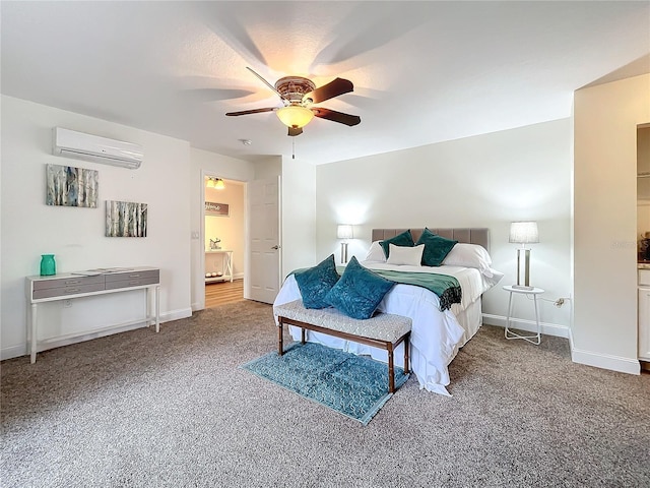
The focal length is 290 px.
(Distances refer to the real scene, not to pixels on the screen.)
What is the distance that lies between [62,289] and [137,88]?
2.13m

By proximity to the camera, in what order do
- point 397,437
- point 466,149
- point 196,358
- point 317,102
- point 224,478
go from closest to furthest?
point 224,478 → point 397,437 → point 317,102 → point 196,358 → point 466,149

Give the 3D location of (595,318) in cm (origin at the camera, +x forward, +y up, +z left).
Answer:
(268, -69, -250)

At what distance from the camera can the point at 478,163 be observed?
4094mm

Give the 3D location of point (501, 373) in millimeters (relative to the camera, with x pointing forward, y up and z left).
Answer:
(2541, -1134, -1543)

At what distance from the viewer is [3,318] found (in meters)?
2.89

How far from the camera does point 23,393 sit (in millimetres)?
2219

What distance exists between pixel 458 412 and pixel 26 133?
4.75 metres

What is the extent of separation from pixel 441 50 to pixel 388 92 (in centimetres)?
70

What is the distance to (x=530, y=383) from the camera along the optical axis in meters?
2.36

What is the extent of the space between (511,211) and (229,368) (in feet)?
12.8

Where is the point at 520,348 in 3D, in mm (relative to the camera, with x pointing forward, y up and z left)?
(3143, -1128, -2118)

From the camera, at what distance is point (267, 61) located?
7.52ft

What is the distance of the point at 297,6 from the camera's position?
1.75m

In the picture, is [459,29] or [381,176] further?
[381,176]

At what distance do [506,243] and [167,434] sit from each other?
13.8 ft

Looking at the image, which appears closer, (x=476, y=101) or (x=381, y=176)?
(x=476, y=101)

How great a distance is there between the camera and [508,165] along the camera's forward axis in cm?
387

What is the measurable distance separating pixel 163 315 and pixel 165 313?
0.13 ft

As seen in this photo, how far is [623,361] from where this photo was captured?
101 inches

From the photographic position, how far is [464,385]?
7.63ft

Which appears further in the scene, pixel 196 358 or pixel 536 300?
pixel 536 300

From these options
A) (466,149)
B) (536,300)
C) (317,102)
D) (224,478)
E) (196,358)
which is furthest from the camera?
(466,149)
